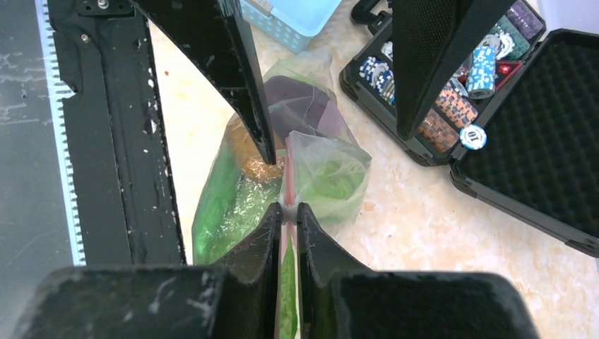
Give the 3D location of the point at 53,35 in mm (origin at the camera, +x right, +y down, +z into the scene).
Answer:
(-326, -180, 399)

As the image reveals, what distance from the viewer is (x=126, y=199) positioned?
1.324ft

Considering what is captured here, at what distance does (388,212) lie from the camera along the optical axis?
19.06 inches

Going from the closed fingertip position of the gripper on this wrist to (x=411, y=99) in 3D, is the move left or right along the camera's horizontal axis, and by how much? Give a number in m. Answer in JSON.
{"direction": "right", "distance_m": 0.047}

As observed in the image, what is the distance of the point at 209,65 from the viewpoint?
87 millimetres

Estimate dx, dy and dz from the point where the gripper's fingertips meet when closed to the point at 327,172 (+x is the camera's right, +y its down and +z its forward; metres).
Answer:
(0.021, -0.020, 0.040)

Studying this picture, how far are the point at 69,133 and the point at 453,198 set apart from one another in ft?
1.89

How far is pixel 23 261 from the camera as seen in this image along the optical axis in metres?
0.37

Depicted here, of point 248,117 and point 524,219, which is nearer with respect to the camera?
point 248,117

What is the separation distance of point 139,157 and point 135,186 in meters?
0.04

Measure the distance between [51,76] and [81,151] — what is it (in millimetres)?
106

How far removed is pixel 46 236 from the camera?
1.247 feet

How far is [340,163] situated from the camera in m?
0.20

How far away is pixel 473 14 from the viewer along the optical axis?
80 mm

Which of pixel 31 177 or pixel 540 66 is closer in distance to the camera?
pixel 31 177

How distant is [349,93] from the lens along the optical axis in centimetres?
46.5

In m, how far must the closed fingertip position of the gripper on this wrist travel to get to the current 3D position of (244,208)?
0.06

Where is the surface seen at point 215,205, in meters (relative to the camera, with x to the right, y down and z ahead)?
(-0.056, 0.023, 0.206)

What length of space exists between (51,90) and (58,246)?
203mm

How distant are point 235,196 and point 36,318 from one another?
0.17 metres

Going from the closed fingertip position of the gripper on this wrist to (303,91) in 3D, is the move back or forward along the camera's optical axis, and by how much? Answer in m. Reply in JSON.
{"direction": "forward", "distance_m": 0.117}

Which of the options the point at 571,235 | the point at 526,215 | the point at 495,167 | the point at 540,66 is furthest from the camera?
the point at 540,66

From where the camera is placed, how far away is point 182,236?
419 millimetres

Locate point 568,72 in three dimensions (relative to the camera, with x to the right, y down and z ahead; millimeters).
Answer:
(434, -160, 486)

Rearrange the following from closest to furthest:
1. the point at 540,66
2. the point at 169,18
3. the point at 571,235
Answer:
1. the point at 169,18
2. the point at 571,235
3. the point at 540,66

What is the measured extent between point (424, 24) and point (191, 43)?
0.235 ft

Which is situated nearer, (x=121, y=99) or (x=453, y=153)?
(x=121, y=99)
